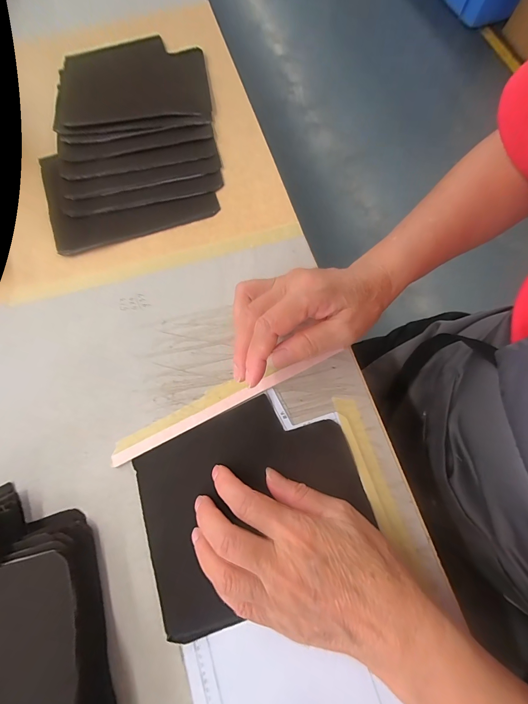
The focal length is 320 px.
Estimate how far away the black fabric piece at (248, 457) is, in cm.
25.5
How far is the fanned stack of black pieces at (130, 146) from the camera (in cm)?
35.5
